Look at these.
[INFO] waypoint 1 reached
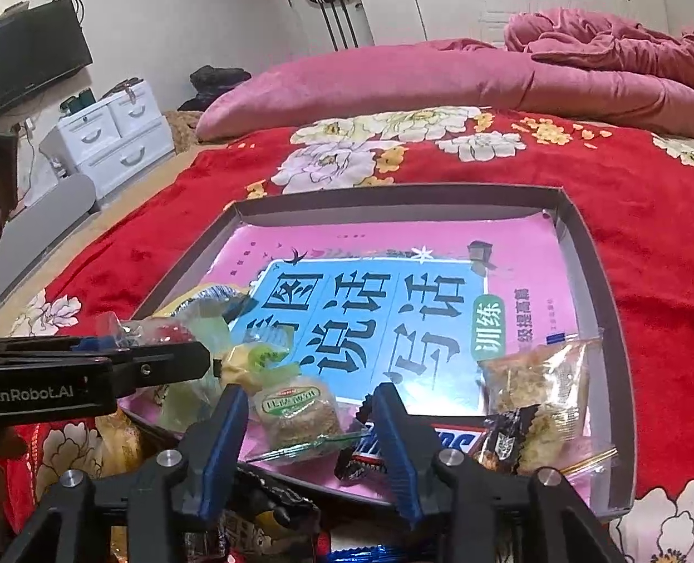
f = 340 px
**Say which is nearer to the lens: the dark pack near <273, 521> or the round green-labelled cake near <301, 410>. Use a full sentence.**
Between the dark pack near <273, 521> and the round green-labelled cake near <301, 410>, the one more in the foreground is the dark pack.

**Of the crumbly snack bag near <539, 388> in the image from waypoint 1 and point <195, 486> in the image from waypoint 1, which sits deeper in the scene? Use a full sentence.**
Of the crumbly snack bag near <539, 388> in the image from waypoint 1 and point <195, 486> in the image from waypoint 1, the camera is farther from the crumbly snack bag near <539, 388> in the image from waypoint 1.

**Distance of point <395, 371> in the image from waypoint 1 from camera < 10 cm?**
Nope

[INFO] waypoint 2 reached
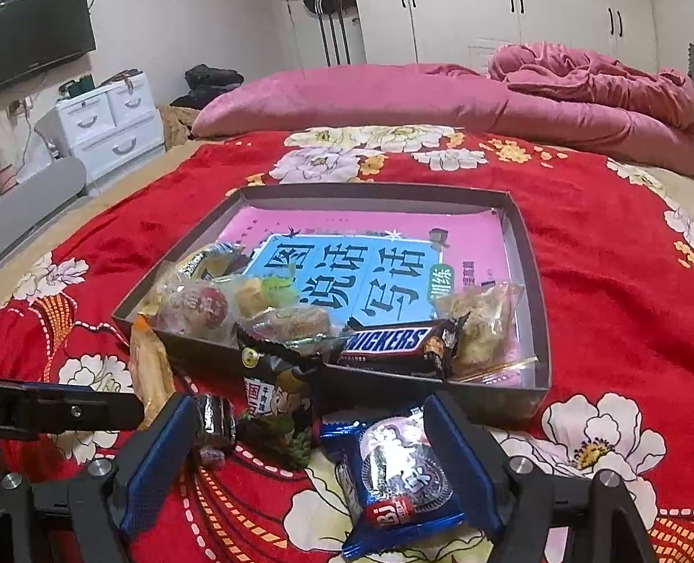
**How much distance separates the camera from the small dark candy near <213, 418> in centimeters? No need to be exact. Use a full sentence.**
The small dark candy near <213, 418> appears at a camera distance of 17 cm.

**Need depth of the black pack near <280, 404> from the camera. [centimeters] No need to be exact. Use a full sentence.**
The range from the camera to the black pack near <280, 404> is 15 cm.

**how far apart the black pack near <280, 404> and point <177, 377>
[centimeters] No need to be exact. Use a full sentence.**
Point <177, 377> lies at a distance from the black pack near <280, 404> of about 10 cm.

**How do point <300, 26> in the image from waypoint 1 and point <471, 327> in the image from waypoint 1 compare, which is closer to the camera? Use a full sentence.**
Of point <300, 26> in the image from waypoint 1 and point <471, 327> in the image from waypoint 1, the camera is closer to point <471, 327> in the image from waypoint 1.

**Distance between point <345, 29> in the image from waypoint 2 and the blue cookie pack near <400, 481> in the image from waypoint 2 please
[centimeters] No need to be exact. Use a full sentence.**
As the crow flies, point <345, 29> in the image from waypoint 2 to the blue cookie pack near <400, 481> in the image from waypoint 2 is 356 cm.

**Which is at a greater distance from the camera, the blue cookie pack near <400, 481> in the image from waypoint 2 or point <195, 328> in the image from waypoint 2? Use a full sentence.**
Between the blue cookie pack near <400, 481> in the image from waypoint 2 and point <195, 328> in the image from waypoint 2, the more distant from the lens is point <195, 328> in the image from waypoint 2.

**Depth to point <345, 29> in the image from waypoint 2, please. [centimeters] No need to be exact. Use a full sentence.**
Point <345, 29> in the image from waypoint 2 is at a depth of 264 cm.

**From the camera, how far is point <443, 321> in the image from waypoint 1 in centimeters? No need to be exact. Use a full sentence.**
The camera depth at point <443, 321> in the image from waypoint 1 is 19 cm.

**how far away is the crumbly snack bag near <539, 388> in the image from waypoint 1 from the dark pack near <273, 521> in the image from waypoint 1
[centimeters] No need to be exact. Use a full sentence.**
The distance from the dark pack near <273, 521> in the image from waypoint 1 to the crumbly snack bag near <539, 388> in the image from waypoint 1 is 11 cm.

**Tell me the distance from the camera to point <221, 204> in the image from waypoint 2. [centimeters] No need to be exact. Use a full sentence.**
Looking through the camera, point <221, 204> in the image from waypoint 2 is about 36 cm away.

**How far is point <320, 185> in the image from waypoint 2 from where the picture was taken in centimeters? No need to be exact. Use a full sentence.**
The camera sees point <320, 185> in the image from waypoint 2 at a depth of 36 cm.

